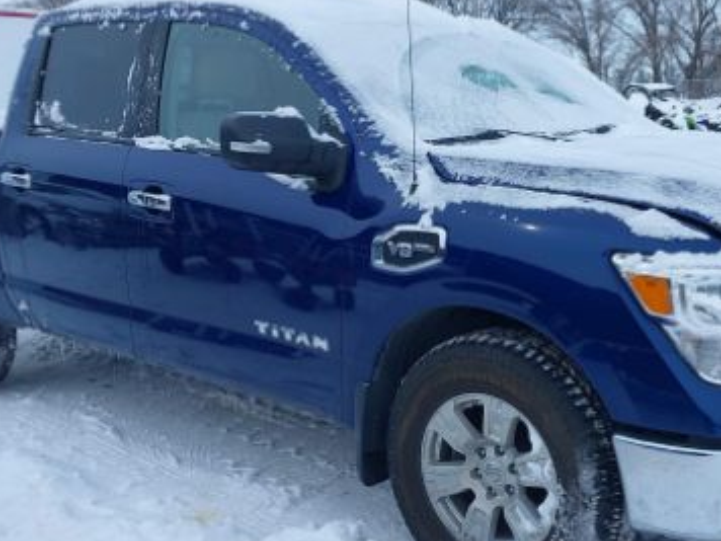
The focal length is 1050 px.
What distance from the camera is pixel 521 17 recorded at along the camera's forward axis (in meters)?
52.9

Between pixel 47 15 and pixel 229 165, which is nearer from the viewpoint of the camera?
pixel 229 165

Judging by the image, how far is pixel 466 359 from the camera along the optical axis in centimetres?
314

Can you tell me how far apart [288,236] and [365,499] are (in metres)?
1.14

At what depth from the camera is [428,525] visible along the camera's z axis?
3337 millimetres

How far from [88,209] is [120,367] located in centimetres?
179

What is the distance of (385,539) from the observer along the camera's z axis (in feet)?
12.2

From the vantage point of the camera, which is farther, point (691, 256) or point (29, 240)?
point (29, 240)

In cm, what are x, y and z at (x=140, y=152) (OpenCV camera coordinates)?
(-86, -46, 424)

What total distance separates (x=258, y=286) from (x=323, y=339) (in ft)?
1.11

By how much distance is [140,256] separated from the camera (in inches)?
166

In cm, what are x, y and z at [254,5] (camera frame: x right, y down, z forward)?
(-39, -99, 400)

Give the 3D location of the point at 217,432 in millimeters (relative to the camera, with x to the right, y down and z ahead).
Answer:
(-655, 749, 4891)

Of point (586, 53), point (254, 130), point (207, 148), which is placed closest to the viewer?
point (254, 130)

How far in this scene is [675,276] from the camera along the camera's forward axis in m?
2.73

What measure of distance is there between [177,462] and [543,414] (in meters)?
2.06

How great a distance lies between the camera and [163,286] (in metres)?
4.15

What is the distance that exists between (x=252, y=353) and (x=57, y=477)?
3.43ft

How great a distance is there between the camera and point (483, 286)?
3.09 metres

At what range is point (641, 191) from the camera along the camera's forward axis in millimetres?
2952

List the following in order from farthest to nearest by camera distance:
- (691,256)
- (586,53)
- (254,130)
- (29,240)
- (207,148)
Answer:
(586,53) > (29,240) > (207,148) > (254,130) > (691,256)

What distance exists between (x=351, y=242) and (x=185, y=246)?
838 millimetres

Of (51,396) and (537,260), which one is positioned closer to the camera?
(537,260)
